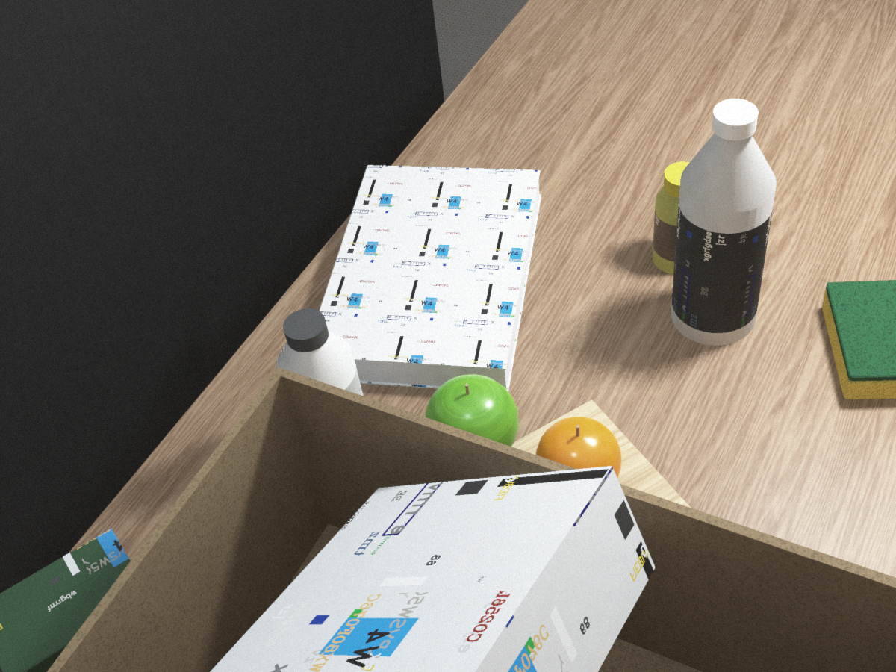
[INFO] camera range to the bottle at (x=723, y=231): 0.807 metres
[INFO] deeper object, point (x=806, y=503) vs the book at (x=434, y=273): the book at (x=434, y=273)
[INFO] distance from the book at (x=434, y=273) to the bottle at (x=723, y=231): 0.251 metres
